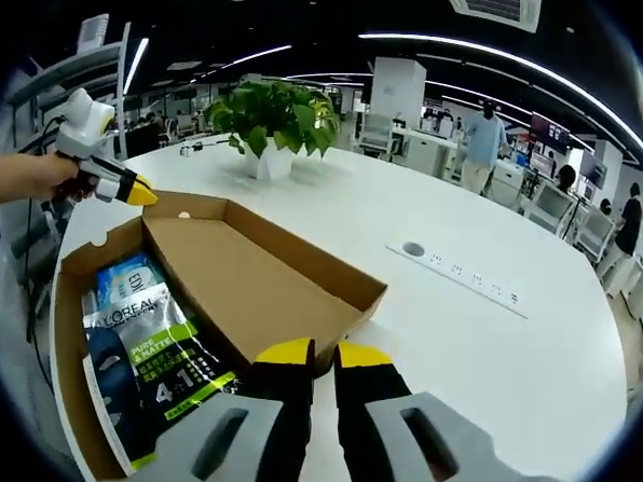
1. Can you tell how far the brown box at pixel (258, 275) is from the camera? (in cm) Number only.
24.3
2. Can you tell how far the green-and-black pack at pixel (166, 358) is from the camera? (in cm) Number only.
12.6
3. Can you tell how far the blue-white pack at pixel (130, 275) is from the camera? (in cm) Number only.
21.6
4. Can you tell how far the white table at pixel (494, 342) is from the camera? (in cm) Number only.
21.3
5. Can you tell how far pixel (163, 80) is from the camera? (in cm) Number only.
392.7
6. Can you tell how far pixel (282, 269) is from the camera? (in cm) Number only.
28.1
